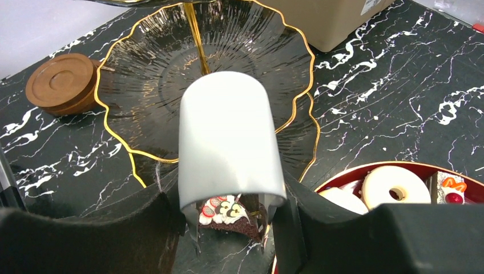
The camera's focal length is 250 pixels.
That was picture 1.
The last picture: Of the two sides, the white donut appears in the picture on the right.
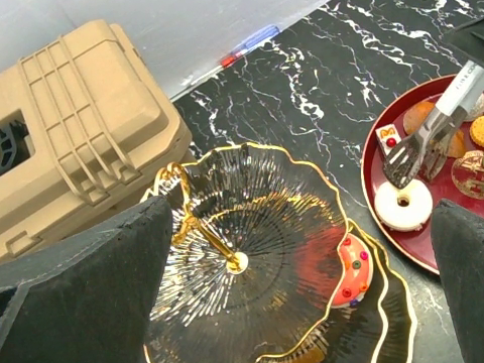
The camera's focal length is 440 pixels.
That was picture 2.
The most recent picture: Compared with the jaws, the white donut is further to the right in the image.
